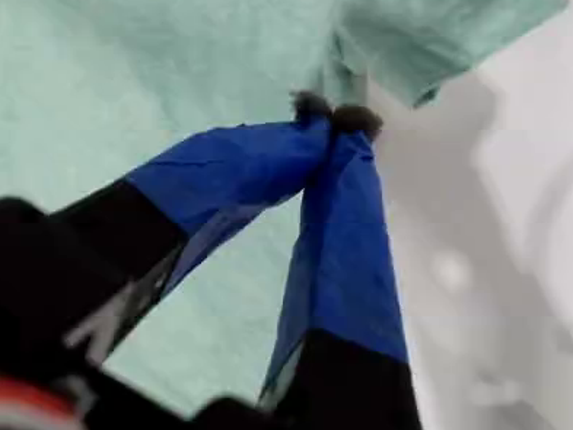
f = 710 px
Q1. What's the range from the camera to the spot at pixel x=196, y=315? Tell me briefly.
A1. Depth: 37.0 centimetres.

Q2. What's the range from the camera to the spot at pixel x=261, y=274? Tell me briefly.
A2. Depth: 34.3 centimetres.

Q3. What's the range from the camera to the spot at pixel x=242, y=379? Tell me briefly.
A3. Depth: 36.7 centimetres.

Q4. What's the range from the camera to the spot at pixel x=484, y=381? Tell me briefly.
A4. Depth: 29.7 centimetres.

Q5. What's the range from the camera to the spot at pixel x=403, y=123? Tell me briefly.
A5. Depth: 27.9 centimetres.

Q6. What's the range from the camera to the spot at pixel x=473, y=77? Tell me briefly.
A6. Depth: 26.1 centimetres.

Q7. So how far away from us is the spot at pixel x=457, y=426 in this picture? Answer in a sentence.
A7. The camera is 31.0 centimetres from the spot at pixel x=457, y=426.

